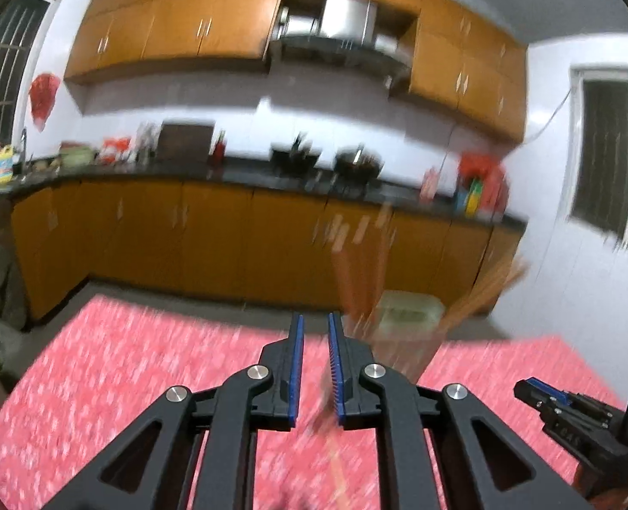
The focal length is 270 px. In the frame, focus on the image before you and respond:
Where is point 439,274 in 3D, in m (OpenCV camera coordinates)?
(0.830, 0.129, 1.613)

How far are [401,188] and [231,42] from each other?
1598 millimetres

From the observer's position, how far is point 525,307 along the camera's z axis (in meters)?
1.490

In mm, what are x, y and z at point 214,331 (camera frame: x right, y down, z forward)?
(-168, 130, 415)

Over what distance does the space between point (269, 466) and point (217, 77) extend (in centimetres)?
207.2

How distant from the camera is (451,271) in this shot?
1618 mm

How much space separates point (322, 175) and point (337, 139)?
405mm

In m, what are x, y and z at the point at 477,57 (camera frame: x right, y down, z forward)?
(1.193, -1.437, 1.250)

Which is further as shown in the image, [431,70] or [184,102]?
[184,102]

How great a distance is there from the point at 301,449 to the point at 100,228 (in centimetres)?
166.9

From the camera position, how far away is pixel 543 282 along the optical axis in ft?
4.419

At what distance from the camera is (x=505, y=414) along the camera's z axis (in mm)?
301

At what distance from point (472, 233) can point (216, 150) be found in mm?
1808

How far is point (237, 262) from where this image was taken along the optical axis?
1422 mm

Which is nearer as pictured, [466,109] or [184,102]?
[466,109]

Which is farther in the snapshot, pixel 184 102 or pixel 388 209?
pixel 184 102

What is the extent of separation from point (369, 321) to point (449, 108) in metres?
1.878

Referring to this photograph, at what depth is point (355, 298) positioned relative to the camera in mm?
232

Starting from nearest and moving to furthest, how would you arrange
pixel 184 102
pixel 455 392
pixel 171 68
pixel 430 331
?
pixel 455 392, pixel 430 331, pixel 171 68, pixel 184 102

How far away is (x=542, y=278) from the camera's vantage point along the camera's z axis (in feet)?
4.453

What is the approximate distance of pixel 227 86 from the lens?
60.50 inches

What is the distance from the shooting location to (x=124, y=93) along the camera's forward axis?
1401 mm

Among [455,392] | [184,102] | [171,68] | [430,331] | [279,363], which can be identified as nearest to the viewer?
[455,392]
